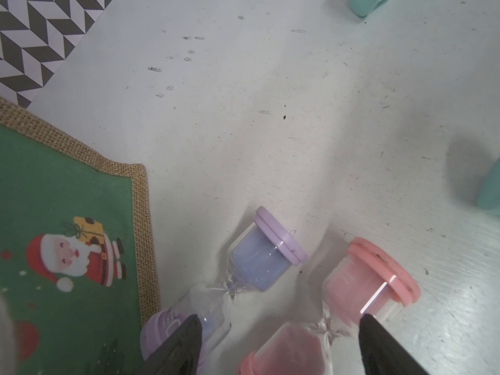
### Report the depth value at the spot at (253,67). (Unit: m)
About 0.230 meters.

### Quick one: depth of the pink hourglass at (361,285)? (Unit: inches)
4.3 inches from the camera.

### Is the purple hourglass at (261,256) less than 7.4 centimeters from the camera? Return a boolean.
false

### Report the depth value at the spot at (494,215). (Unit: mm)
Estimated at 121 millimeters.

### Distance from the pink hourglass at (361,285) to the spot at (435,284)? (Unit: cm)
Around 5.8 centimeters, point to point.

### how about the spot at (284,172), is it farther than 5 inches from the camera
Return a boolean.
true

